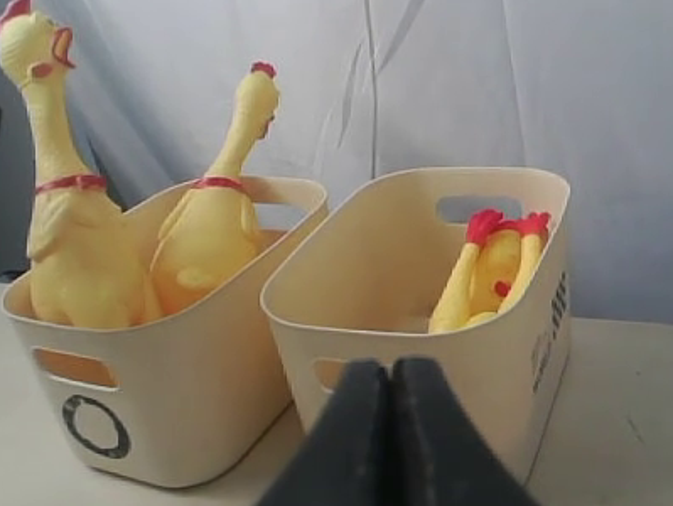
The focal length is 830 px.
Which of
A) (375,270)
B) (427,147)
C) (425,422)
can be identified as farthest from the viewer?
(427,147)

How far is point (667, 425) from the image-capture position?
56.6cm

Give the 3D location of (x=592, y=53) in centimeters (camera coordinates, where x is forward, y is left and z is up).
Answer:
(70.2, -22.2, 17.3)

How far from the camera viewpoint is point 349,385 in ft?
0.352

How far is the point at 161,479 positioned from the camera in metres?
0.604

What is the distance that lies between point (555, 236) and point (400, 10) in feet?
1.019

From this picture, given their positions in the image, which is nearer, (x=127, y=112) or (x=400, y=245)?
(x=400, y=245)

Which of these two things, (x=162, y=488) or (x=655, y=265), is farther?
(x=655, y=265)

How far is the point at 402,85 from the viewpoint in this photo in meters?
0.798

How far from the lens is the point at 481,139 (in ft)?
2.601

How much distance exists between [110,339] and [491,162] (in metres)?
0.419

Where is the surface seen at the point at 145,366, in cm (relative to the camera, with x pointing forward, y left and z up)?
(54.1, 11.9, -7.1)

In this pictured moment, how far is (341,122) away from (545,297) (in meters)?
0.374

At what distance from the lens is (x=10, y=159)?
1.217m

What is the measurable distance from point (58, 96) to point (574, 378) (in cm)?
43.1

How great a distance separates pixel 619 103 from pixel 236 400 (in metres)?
0.415

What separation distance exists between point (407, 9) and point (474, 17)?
6.5 centimetres

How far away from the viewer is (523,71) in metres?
0.737

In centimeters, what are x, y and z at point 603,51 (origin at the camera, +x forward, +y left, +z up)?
(69.7, -23.0, 17.4)

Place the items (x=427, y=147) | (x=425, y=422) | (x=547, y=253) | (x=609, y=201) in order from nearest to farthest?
(x=425, y=422) → (x=547, y=253) → (x=609, y=201) → (x=427, y=147)

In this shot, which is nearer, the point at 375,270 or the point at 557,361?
the point at 557,361

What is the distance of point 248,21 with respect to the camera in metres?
0.838

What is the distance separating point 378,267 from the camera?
2.259 ft
